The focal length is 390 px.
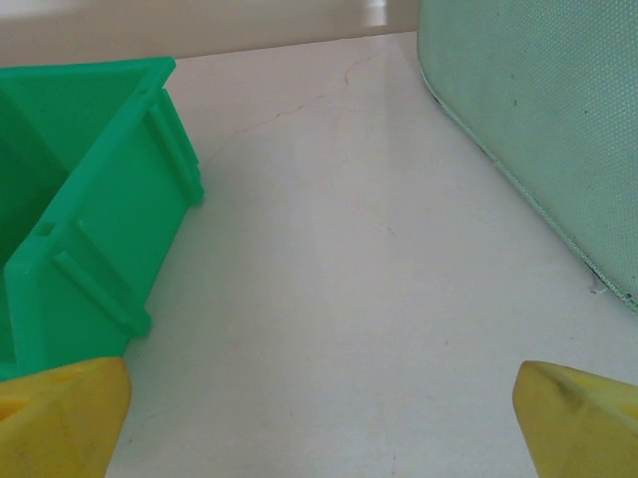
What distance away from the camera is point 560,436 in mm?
78

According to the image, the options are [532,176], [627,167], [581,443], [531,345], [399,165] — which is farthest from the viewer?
[399,165]

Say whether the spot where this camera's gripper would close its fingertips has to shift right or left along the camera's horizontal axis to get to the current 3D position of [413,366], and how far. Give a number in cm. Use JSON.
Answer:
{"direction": "right", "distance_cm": 3.9}

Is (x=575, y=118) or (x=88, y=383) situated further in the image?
(x=575, y=118)

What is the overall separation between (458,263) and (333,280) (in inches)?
2.45

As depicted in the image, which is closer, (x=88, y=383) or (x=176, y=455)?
(x=88, y=383)

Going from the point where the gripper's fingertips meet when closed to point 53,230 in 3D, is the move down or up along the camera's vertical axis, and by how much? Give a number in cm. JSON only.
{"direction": "up", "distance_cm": 3.7}

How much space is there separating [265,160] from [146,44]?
0.259 m

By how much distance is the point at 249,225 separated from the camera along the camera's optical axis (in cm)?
23.0

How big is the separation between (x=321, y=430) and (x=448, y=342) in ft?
0.213

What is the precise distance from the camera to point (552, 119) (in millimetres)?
168

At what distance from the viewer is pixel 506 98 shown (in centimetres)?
19.4

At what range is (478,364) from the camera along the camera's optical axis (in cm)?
16.1

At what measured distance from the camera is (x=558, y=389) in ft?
0.257

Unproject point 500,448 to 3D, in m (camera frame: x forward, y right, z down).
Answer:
(0.141, 0.067, 0.076)

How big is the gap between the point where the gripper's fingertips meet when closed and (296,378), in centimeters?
7.9

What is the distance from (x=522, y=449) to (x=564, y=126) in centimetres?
12.9

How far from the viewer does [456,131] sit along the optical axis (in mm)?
258

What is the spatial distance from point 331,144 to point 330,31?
196mm

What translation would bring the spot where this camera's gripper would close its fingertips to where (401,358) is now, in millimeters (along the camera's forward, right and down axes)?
(73, 35, 17)

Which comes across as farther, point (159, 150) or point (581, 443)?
point (159, 150)

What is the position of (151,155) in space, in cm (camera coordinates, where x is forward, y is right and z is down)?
(19.5, -8.3, -4.2)

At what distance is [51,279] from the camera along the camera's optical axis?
13.1cm

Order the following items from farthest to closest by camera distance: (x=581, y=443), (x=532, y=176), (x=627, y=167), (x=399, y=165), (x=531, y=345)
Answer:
(x=399, y=165) → (x=532, y=176) → (x=531, y=345) → (x=627, y=167) → (x=581, y=443)

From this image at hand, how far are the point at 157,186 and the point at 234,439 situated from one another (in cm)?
12.9

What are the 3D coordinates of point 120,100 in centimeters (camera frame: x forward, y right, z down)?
(22.1, -11.2, -7.9)

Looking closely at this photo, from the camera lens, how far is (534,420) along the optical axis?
0.284ft
